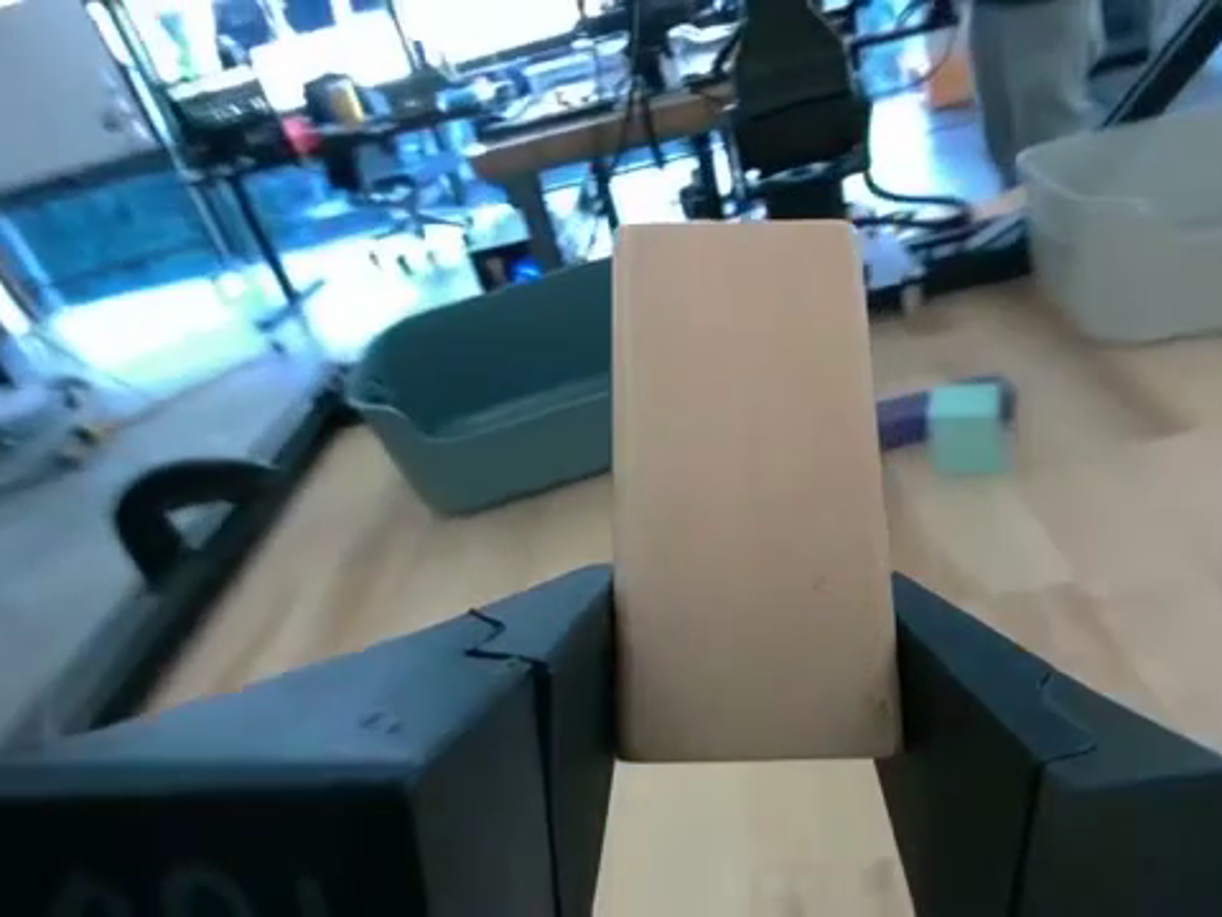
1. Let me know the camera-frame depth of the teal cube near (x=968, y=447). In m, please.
0.374 metres
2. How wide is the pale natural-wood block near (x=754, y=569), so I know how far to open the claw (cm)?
2.9 centimetres
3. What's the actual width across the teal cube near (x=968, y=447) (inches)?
1.2 inches
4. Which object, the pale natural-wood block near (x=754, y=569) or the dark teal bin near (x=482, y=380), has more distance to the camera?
the dark teal bin
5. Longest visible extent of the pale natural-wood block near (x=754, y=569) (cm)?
5.9 centimetres
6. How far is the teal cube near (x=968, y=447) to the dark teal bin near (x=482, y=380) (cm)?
30.6 centimetres
